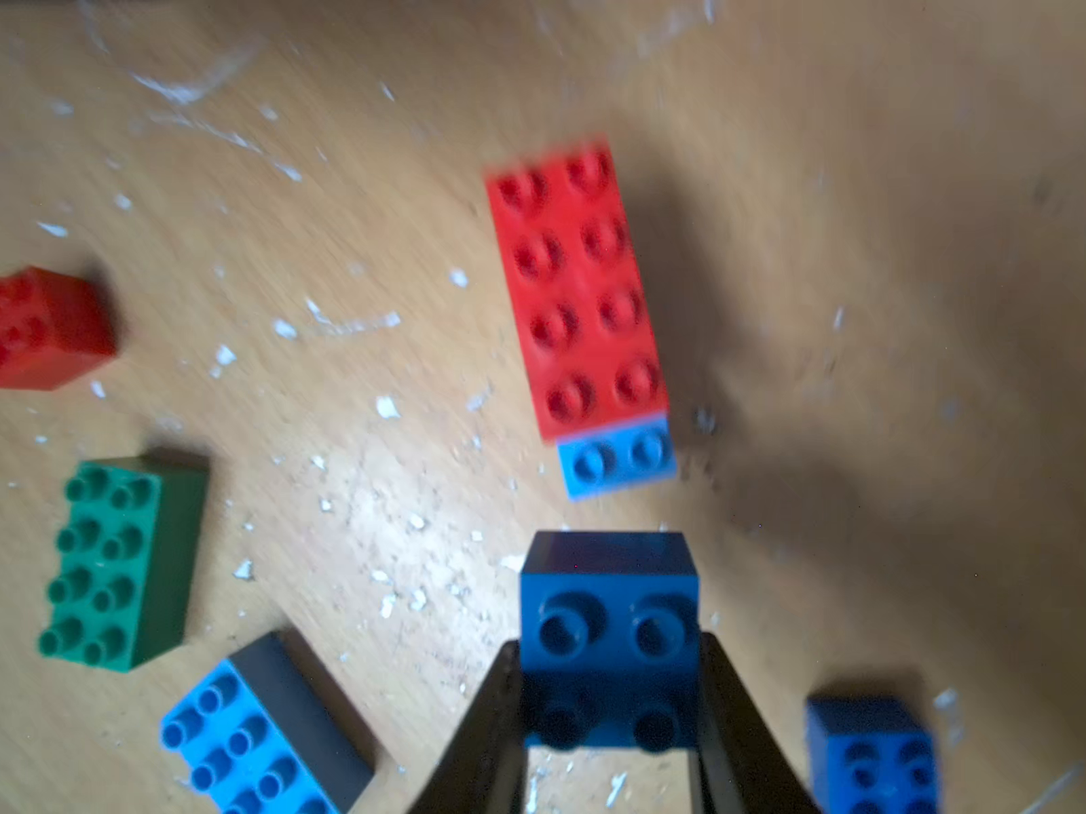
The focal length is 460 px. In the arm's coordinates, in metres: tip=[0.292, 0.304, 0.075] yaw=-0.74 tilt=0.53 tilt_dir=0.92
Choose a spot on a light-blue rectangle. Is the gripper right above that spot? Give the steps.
Light-blue rectangle: pixel (256, 733)
Going straight down, the gripper lands at: (591, 664)
Gap right in the picture ~ -0.113 m
Gap up in the picture ~ -0.049 m
Picture right, in the arm's axes = (cos(yaw), sin(yaw)) = (cos(-0.74), sin(-0.74)) = (0.738, -0.674)
Picture up, in the arm's axes = (-sin(yaw), cos(yaw)) = (0.674, 0.738)
Move = gap right * picture right + gap up * picture up = -0.113 * (0.738, -0.674) + (-0.049) * (0.674, 0.738) = (-0.116, 0.040) m
Goal = tip + move = (0.292, 0.304) + (-0.116, 0.040) = (0.176, 0.344) m
Distance to move = sqrt((-0.116)**2 + 0.040**2) = 0.123 m
Lined up (within 0.02 m)? 0.123 >= 0.02, so no
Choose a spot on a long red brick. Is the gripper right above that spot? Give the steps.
Long red brick: pixel (579, 290)
Going straight down, the gripper lands at: (591, 664)
Gap right in the picture ~ -0.004 m
Gap up in the picture ~ 0.077 m
Picture right, in the arm's axes = (cos(yaw), sin(yaw)) = (cos(-0.74), sin(-0.74)) = (0.738, -0.674)
Picture up, in the arm's axes = (-sin(yaw), cos(yaw)) = (0.674, 0.738)
Move = gap right * picture right + gap up * picture up = -0.004 * (0.738, -0.674) + 0.077 * (0.674, 0.738) = (0.049, 0.060) m
Goal = tip + move = (0.292, 0.304) + (0.049, 0.060) = (0.341, 0.364) m
Distance to move = sqrt(0.049**2 + 0.060**2) = 0.077 m
Lined up (within 0.02 m)? 0.077 >= 0.02, so no
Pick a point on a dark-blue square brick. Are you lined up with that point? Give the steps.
Dark-blue square brick: pixel (609, 621)
Going straight down, the gripper lands at: (591, 664)
Gap right in the picture ~ 0.003 m
Gap up in the picture ~ 0.014 m
Picture right, in the arm's axes = (cos(yaw), sin(yaw)) = (cos(-0.74), sin(-0.74)) = (0.738, -0.674)
Picture up, in the arm's axes = (-sin(yaw), cos(yaw)) = (0.674, 0.738)
Move = gap right * picture right + gap up * picture up = 0.003 * (0.738, -0.674) + 0.014 * (0.674, 0.738) = (0.012, 0.008) m
Goal = tip + move = (0.292, 0.304) + (0.012, 0.008) = (0.304, 0.312) m
Distance to move = sqrt(0.012**2 + 0.008**2) = 0.014 m
Lined up (within 0.02 m)? 0.014 < 0.02, so yes
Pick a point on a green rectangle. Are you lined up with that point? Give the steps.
Green rectangle: pixel (121, 564)
Going straight down, the gripper lands at: (591, 664)
Gap right in the picture ~ -0.167 m
Gap up in the picture ~ 0.001 m
Picture right, in the arm's axes = (cos(yaw), sin(yaw)) = (cos(-0.74), sin(-0.74)) = (0.738, -0.674)
Picture up, in the arm's axes = (-sin(yaw), cos(yaw)) = (0.674, 0.738)
Move = gap right * picture right + gap up * picture up = -0.167 * (0.738, -0.674) + 0.001 * (0.674, 0.738) = (-0.123, 0.113) m
Goal = tip + move = (0.292, 0.304) + (-0.123, 0.113) = (0.169, 0.417) m
Distance to move = sqrt((-0.123)**2 + 0.113**2) = 0.167 m
Lined up (within 0.02 m)? 0.167 >= 0.02, so no
